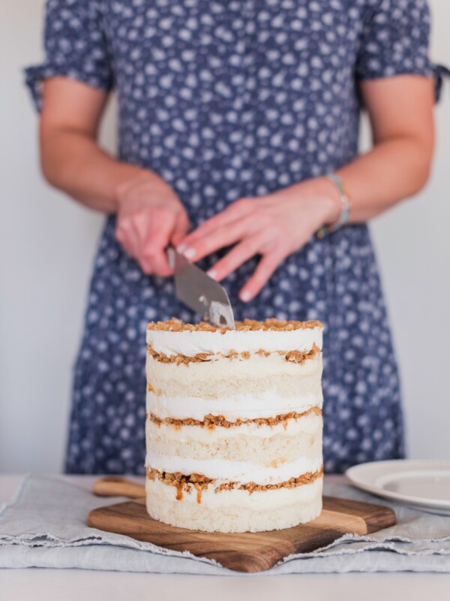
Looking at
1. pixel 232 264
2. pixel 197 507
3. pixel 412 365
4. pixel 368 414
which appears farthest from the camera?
pixel 412 365

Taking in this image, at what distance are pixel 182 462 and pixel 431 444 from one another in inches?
52.5

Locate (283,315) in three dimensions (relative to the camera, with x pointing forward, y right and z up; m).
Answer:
(1.31, 0.09, -0.02)

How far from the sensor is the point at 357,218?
1.31 m

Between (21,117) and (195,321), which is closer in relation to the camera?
(195,321)

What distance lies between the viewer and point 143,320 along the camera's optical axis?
4.36ft

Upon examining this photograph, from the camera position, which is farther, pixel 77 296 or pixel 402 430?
pixel 77 296

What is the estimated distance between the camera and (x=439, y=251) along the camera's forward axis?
77.9 inches

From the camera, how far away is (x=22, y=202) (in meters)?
2.06

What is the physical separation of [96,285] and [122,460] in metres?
0.29

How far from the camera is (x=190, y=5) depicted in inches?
51.3

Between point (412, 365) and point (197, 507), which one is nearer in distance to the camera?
point (197, 507)

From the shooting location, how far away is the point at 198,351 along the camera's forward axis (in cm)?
77

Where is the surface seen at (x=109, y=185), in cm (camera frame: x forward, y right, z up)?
(128, -18, 18)

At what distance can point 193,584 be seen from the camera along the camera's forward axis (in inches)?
27.0

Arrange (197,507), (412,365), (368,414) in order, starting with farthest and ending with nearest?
(412,365) > (368,414) > (197,507)

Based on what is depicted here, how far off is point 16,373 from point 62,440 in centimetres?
20

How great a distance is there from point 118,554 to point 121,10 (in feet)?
2.98

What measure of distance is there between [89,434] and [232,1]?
732mm

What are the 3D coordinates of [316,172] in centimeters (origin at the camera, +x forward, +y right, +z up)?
(134, 15, 21)

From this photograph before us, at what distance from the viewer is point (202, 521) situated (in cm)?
77

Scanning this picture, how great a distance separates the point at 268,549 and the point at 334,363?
63 cm

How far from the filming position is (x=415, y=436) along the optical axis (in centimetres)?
199
